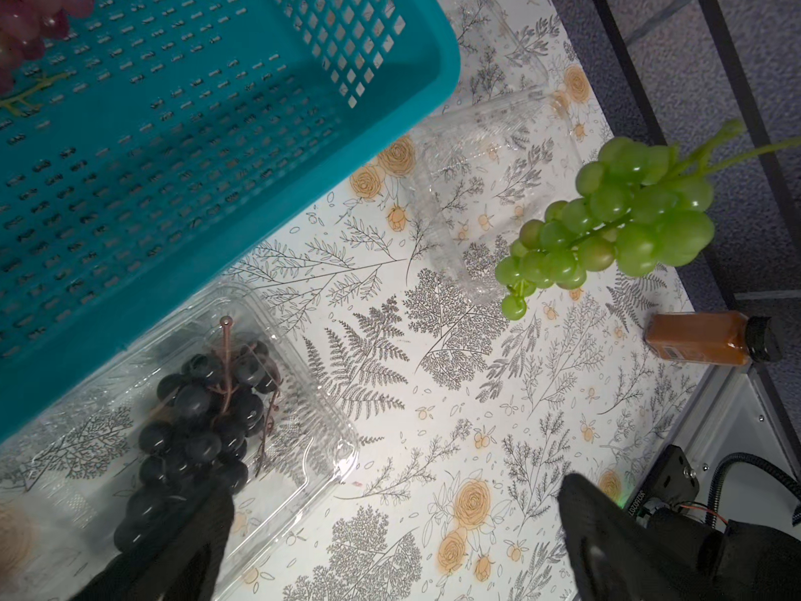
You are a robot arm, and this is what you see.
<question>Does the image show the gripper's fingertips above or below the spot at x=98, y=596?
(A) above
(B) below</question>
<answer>A</answer>
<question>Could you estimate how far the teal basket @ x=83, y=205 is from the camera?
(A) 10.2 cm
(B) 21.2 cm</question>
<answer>B</answer>
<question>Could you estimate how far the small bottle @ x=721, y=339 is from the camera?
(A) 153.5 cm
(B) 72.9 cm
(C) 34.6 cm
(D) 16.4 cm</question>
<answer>C</answer>
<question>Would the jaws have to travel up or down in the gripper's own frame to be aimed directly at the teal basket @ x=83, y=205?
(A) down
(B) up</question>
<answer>B</answer>
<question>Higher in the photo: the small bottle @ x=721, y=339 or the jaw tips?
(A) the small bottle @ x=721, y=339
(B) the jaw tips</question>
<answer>A</answer>
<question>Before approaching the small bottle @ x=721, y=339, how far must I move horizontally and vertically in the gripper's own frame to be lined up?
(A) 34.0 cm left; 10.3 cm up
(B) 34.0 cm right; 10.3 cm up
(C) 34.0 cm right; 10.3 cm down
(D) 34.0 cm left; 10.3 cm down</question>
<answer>C</answer>
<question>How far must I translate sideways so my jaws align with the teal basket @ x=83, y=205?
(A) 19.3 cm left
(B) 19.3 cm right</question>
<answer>A</answer>
